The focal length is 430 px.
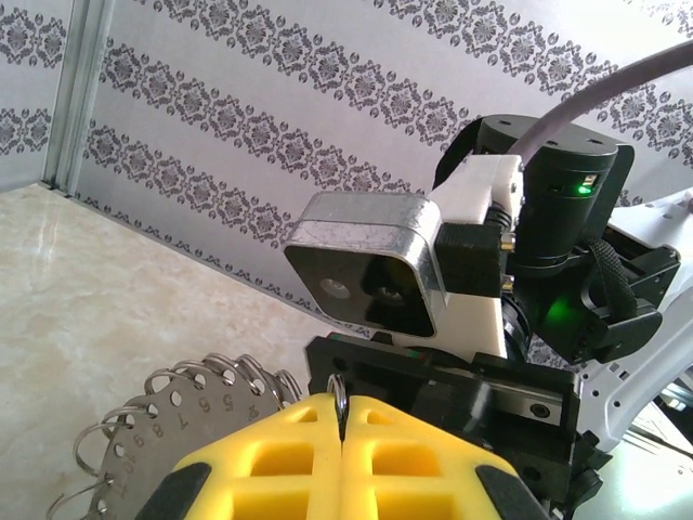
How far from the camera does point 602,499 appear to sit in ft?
1.89

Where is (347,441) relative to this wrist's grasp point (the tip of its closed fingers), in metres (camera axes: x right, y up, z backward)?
(0.001, 0.004, 0.022)

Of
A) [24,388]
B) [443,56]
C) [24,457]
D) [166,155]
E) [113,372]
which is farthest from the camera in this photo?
[166,155]

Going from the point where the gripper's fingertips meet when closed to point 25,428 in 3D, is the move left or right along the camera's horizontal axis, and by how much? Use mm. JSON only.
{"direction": "left", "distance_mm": 251}

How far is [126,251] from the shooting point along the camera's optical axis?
606mm

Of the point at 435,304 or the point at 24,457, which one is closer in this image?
the point at 435,304

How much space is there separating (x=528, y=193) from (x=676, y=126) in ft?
2.01

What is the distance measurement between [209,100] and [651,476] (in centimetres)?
93.7

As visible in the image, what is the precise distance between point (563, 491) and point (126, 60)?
0.77m

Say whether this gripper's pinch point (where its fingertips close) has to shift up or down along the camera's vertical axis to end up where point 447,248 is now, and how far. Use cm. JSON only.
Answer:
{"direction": "up", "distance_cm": 3.8}

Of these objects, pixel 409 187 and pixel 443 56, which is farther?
pixel 409 187

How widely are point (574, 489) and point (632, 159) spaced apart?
337mm

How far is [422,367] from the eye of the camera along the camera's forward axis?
0.15 metres

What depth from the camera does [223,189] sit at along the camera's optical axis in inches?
28.15

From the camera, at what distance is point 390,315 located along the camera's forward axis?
0.437 feet

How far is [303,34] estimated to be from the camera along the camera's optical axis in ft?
2.02

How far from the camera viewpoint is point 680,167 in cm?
61.8

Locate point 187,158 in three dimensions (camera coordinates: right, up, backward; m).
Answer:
(-0.251, 0.174, -0.705)

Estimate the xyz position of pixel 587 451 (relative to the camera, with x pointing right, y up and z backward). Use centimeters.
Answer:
(22.8, -17.3, -38.8)

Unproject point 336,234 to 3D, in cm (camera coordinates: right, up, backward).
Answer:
(-0.1, 0.8, -11.7)

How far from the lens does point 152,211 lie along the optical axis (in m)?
0.75

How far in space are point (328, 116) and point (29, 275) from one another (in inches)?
17.61

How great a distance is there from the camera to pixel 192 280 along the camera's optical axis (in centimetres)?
61.6

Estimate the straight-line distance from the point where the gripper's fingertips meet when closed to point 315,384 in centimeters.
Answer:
7.9

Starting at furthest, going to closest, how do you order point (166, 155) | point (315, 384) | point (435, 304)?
point (166, 155) → point (315, 384) → point (435, 304)
